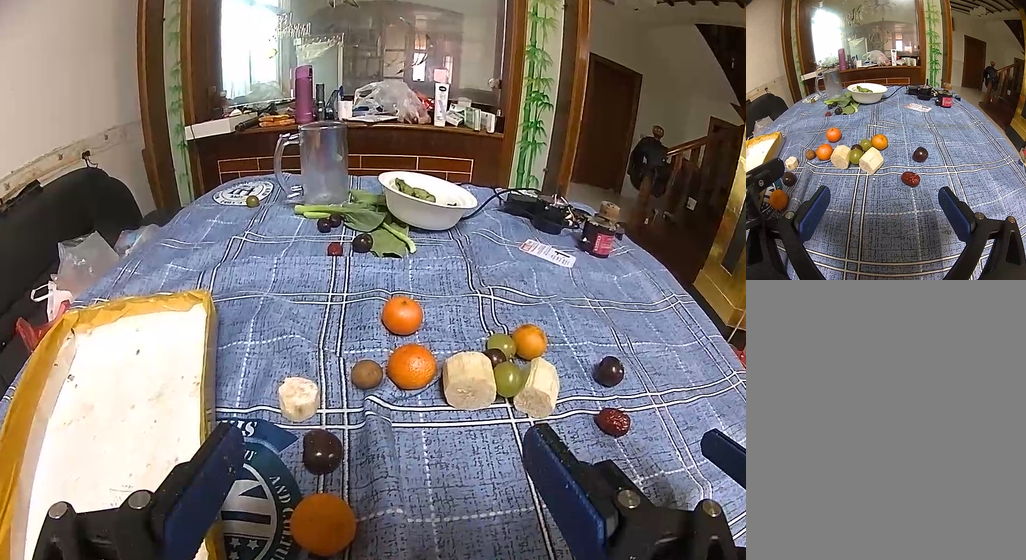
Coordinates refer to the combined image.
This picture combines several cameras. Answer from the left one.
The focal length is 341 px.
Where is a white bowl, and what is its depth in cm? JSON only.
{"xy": [427, 207], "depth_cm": 43.1}
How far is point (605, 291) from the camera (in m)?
0.387
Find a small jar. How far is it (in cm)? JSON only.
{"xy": [599, 237], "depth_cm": 45.4}
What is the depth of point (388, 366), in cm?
25.2
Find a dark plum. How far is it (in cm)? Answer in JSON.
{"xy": [323, 451], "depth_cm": 19.6}
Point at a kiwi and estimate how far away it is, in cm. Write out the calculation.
Position in the image: (367, 373)
Edge pixels: (350, 373), (383, 375)
Span in pixels = √((383 - 350)² + (375 - 373)²) = 33 px
True span ≈ 2.4 cm
Depth = focal length × true span / span in pixels = 341 × 2.4 / 33 = 24.8 cm
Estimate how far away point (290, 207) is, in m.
0.547
